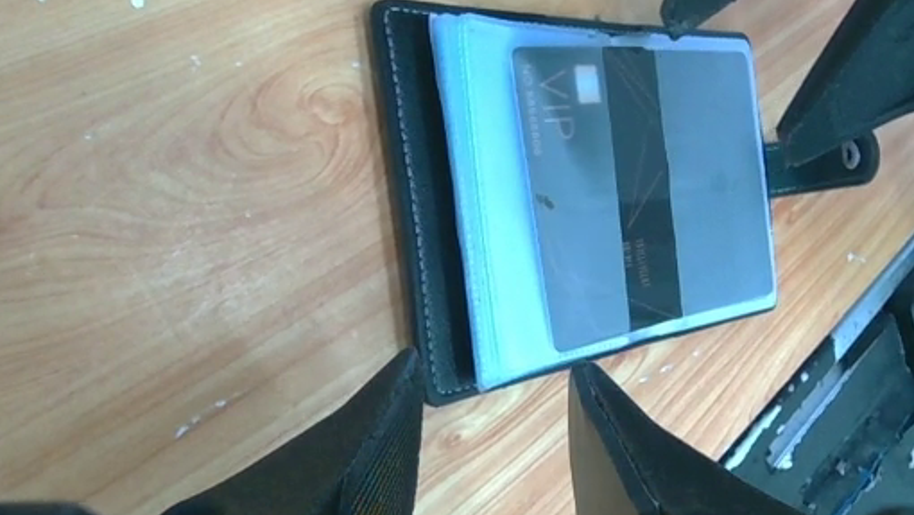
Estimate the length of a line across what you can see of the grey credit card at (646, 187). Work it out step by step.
Physical size ≈ 8.5 cm
Opposite edges: (630, 47), (662, 320)
Apparent size = √((662 − 630)² + (320 − 47)²) = 275 px
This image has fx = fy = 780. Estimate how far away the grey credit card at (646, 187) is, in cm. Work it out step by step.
Distance from the camera = focal length × physical size ÷ apparent size = 780 × 8.5 ÷ 275 = 24.1 cm
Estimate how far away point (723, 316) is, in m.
0.262
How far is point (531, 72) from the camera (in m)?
0.215
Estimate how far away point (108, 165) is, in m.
0.160
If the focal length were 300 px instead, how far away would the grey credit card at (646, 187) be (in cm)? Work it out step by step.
Distance from the camera = focal length × physical size ÷ apparent size = 300 × 8.5 ÷ 275 = 9.3 cm
